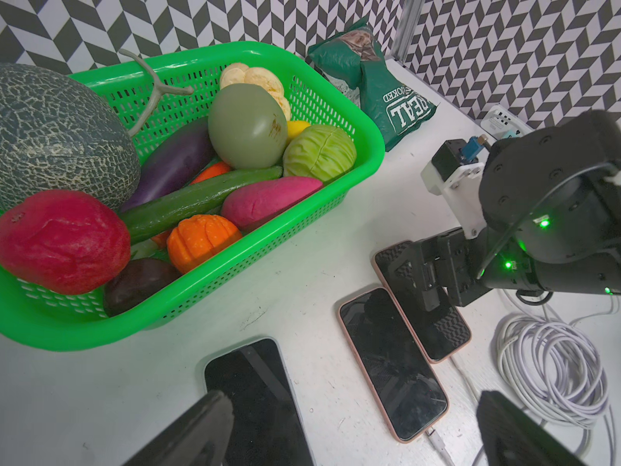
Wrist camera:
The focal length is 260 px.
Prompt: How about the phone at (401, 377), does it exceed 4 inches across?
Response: no

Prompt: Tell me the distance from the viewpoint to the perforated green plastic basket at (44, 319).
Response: 6.7 inches

